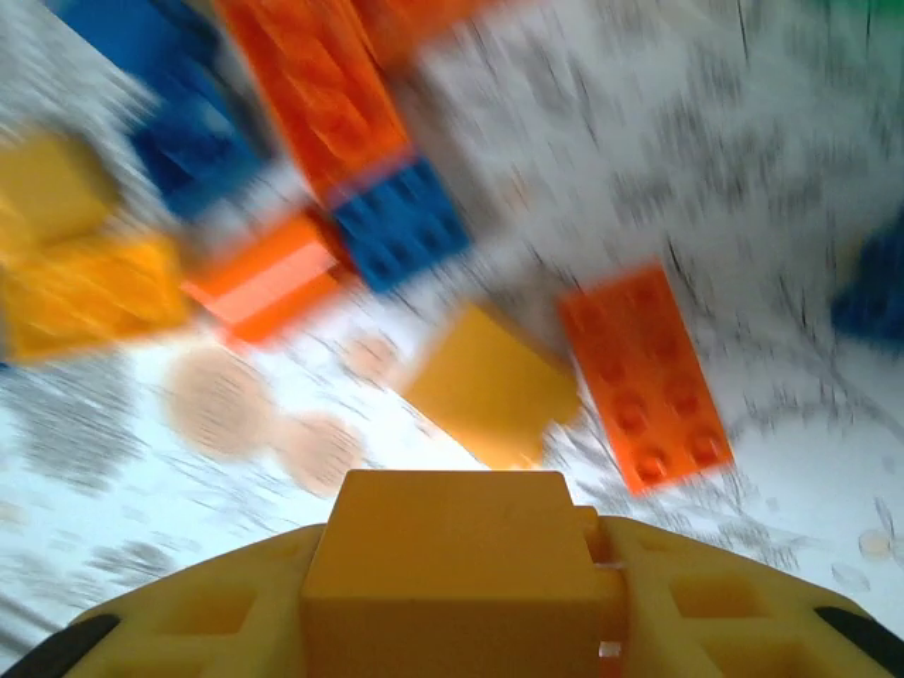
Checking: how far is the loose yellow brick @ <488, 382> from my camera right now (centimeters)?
14.4 centimeters
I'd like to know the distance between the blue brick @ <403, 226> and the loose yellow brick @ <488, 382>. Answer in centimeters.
4.9 centimeters
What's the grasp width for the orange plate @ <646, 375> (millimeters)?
31 millimeters
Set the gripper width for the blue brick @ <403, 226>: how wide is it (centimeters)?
3.2 centimeters
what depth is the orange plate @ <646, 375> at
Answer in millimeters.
157 millimeters
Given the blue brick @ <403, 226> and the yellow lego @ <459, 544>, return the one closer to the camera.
the yellow lego
